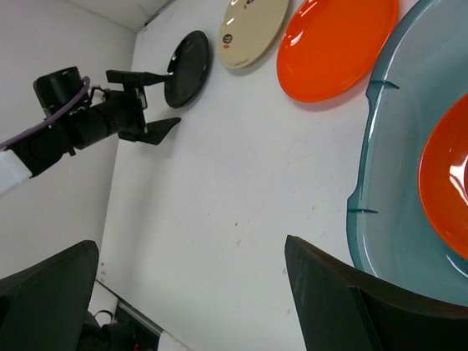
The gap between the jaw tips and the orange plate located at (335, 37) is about 345mm.
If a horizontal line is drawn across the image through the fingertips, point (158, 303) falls below it.
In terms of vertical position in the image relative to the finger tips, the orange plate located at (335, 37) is further up.
